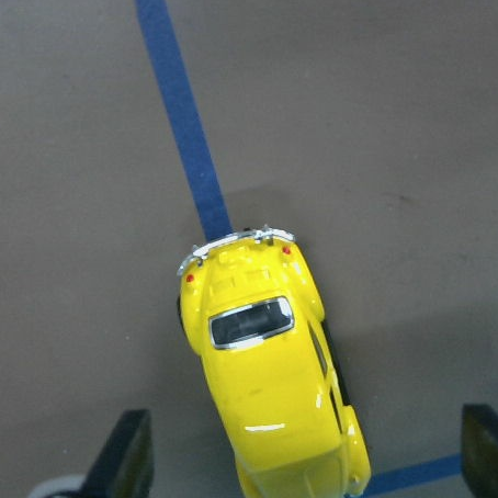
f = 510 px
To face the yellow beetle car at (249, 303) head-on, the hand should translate 0.017 m to the left and 0.038 m up.
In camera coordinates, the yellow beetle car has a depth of 0.153 m.
